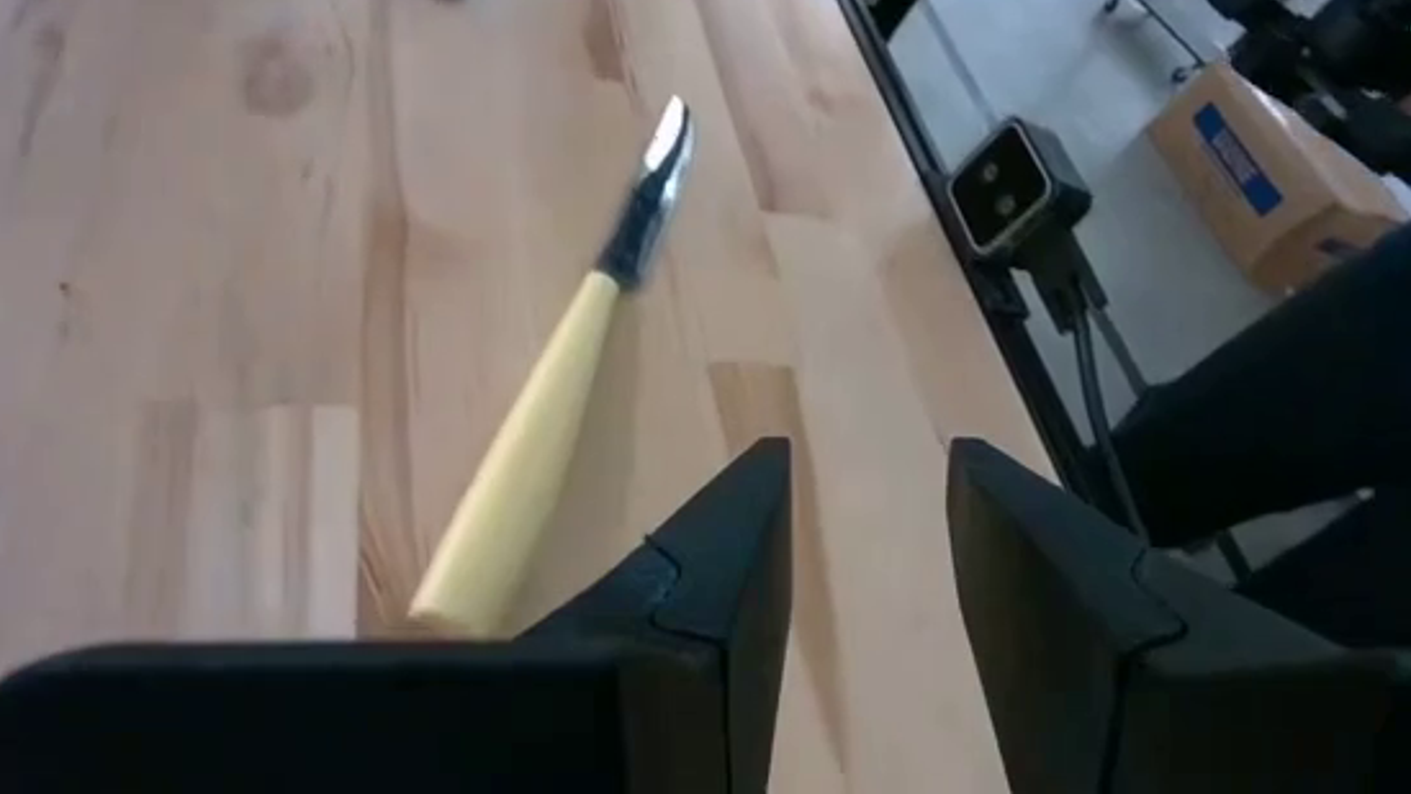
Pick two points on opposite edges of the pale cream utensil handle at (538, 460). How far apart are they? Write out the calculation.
Real span ≈ 1.7 cm
Endpoints: (495, 441), (563, 471)
Span in the image = √((563 - 495)² + (471 - 441)²) = 74 px
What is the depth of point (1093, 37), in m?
3.295
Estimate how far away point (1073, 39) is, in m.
3.180
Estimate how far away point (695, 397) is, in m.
0.242
